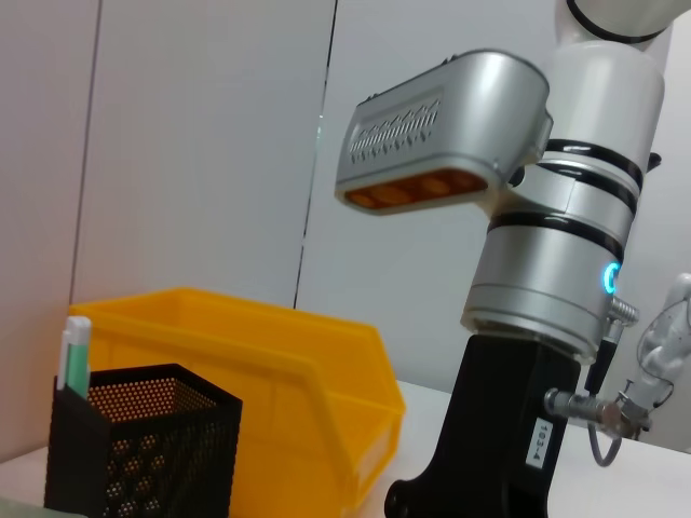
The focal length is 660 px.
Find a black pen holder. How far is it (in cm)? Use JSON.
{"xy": [145, 450], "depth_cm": 30.8}
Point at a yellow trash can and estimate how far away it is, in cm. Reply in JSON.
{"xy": [313, 380], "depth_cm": 40.0}
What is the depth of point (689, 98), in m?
2.23
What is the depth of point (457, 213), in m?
0.82
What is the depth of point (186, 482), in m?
0.33
